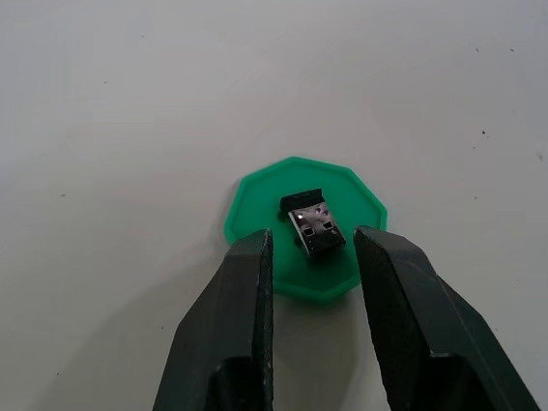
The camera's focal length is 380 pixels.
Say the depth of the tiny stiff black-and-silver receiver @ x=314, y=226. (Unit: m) 0.113 m
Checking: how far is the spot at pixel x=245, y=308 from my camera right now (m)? 0.066 m
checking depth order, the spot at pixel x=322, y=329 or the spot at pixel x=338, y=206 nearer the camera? the spot at pixel x=322, y=329
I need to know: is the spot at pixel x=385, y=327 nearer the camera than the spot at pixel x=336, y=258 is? yes
